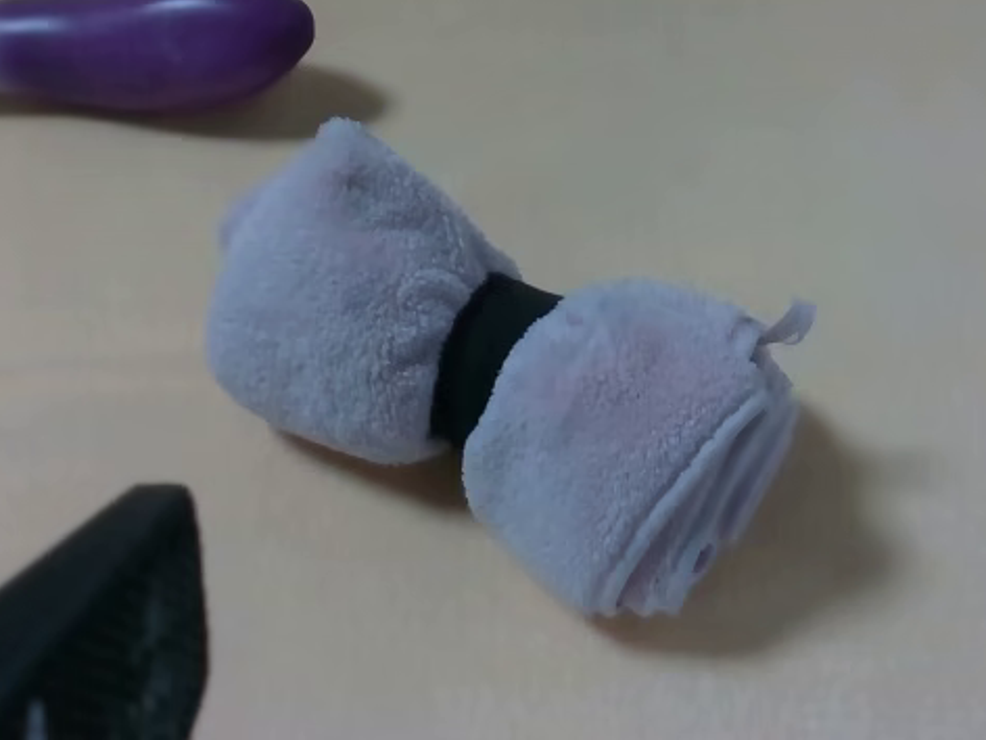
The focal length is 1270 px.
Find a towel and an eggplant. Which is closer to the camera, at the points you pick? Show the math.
Towel: at (617, 414), depth ≈ 33.8 cm
Eggplant: at (176, 44), depth ≈ 47.8 cm
Compare the depths: 33.8 < 47.8
Closer: towel
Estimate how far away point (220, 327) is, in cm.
38.5
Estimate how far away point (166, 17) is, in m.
0.479
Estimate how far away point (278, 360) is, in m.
0.379
